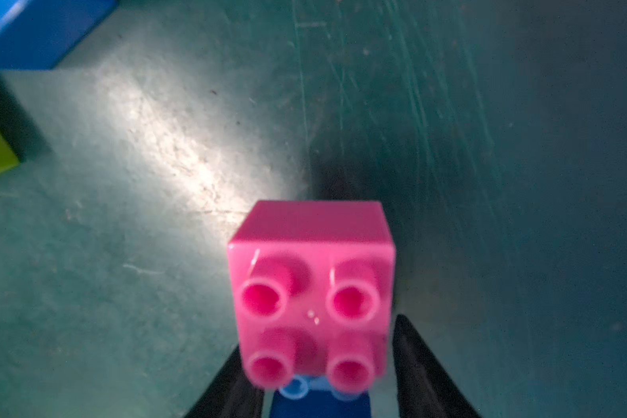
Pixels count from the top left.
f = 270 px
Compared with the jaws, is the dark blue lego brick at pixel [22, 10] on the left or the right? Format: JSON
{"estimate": "left"}
